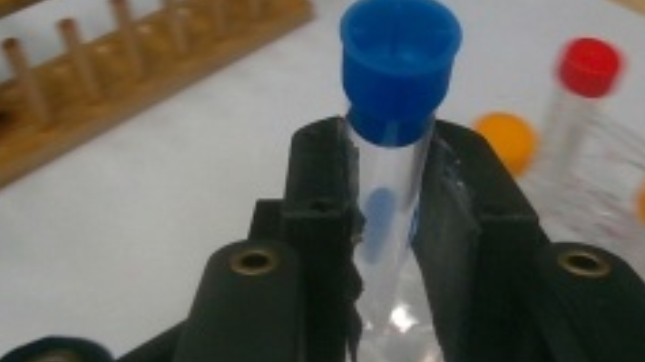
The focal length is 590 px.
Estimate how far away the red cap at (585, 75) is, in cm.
20.7
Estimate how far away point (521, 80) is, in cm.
38.4
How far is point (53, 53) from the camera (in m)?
0.41
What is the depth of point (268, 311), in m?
0.06
